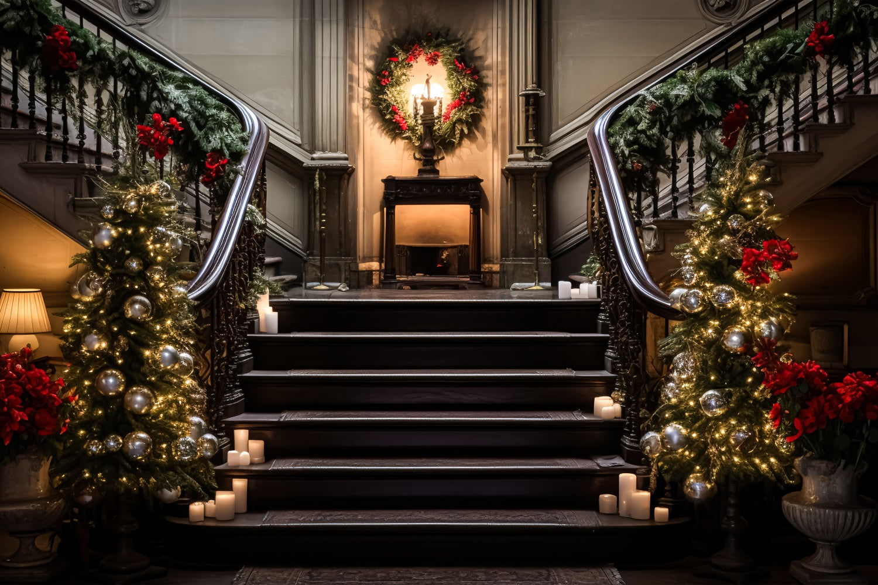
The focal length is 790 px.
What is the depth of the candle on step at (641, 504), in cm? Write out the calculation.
Edge pixels: (640, 490), (640, 519)
True size ≈ 13.0 cm
Apparent size = 519 - 490 = 29 px
Distance from the camera = focal length · true size / apparent size = 790 · 13.0 / 29 = 354.1 cm
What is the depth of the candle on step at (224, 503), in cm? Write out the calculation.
Edge pixels: (224, 490), (224, 520)
True size ≈ 13.2 cm
Apparent size = 520 - 490 = 30 px
Distance from the camera = focal length · true size / apparent size = 790 · 13.2 / 30 = 347.6 cm
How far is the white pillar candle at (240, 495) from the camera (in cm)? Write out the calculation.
Edge pixels: (239, 478), (239, 513)
True size ≈ 15.6 cm
Apparent size = 513 - 478 = 35 px
Distance from the camera = focal length · true size / apparent size = 790 · 15.6 / 35 = 352.1 cm
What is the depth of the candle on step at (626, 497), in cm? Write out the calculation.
Edge pixels: (627, 473), (627, 516)
True size ≈ 19.6 cm
Apparent size = 516 - 473 = 43 px
Distance from the camera = focal length · true size / apparent size = 790 · 19.6 / 43 = 360.1 cm
